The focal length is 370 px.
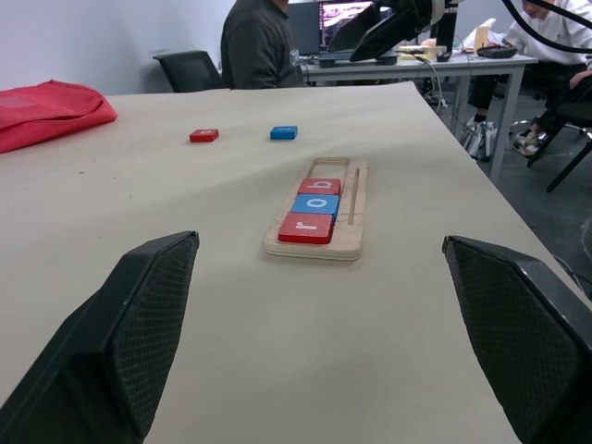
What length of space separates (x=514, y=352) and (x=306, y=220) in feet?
0.511

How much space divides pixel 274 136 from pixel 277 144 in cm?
2.2

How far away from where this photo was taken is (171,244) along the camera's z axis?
0.084 meters

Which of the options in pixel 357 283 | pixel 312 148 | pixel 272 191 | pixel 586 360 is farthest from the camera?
pixel 312 148

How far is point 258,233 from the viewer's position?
0.237 m

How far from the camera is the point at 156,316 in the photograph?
0.235 ft

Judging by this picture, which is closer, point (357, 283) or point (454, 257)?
point (454, 257)

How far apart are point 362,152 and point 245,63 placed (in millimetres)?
696

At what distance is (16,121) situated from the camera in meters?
0.448

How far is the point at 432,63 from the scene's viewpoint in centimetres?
115.2

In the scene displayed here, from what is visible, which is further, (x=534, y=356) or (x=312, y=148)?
(x=312, y=148)

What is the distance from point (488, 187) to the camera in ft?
0.911

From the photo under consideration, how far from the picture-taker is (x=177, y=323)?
0.085 metres

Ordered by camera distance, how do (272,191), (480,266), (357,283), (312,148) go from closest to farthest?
(480,266) → (357,283) → (272,191) → (312,148)

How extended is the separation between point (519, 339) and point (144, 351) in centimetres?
7.1

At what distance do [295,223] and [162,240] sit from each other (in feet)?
0.438

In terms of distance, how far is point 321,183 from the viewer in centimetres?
27.0

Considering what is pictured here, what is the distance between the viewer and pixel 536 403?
0.211 ft

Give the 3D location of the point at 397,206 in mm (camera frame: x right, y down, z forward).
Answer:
(73, -12, 260)

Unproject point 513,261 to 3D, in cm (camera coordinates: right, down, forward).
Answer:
(4.4, 0.8, 7.3)

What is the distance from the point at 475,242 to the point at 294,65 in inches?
39.88

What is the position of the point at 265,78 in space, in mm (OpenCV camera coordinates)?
(-78, -384, 947)

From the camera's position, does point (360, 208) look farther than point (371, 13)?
No
